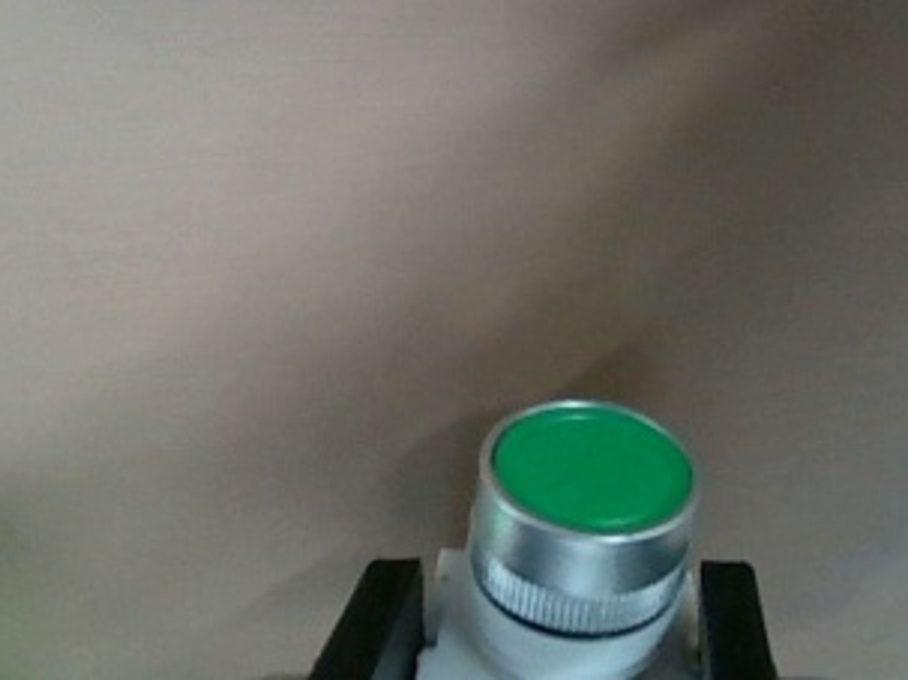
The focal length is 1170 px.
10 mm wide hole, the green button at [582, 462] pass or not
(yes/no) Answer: no
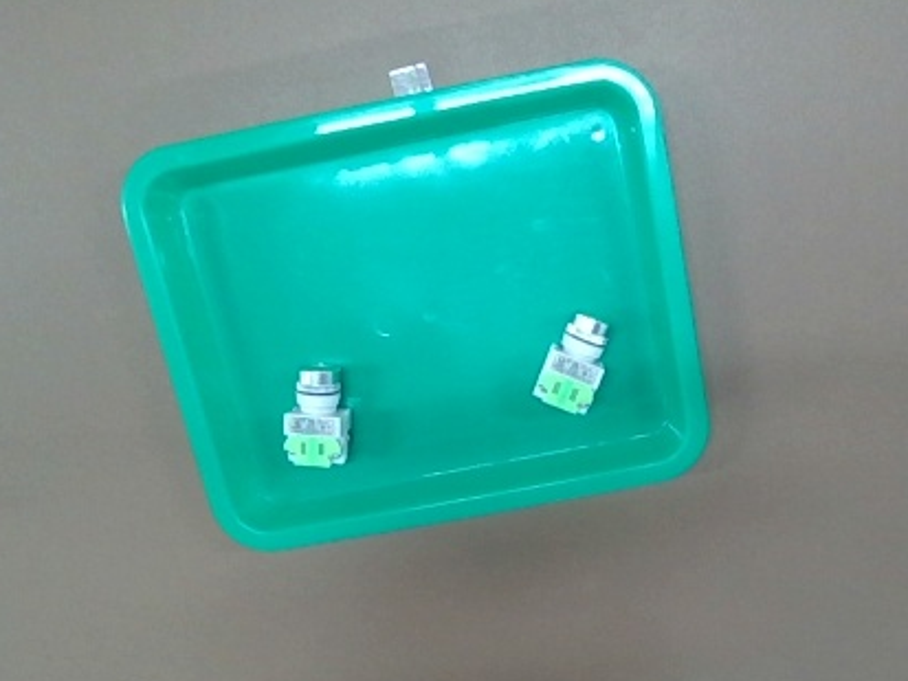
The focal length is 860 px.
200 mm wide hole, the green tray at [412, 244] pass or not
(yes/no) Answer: no
